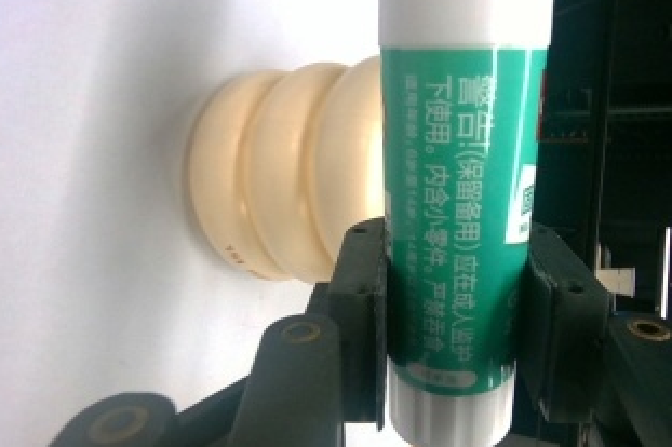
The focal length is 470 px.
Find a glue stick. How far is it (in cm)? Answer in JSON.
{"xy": [463, 20], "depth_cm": 6.3}
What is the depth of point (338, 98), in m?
0.169
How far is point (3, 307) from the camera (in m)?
0.149
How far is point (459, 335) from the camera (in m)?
0.081
